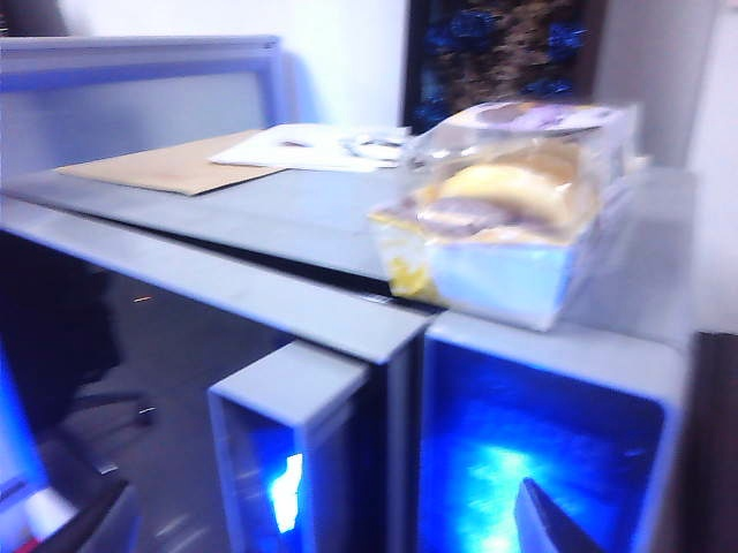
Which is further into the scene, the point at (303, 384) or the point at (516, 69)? The point at (516, 69)
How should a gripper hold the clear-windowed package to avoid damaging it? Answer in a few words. Gently, by its sides, without squeezing.
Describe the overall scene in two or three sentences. A grey desk stands in an office-like room, with flat paper items and a clear-windowed package on top. Bright blue light shines on the surfaces below the desktop, and part of a dark wheeled chair base is visible on the left. The image is rather blurry.
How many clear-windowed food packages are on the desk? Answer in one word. One
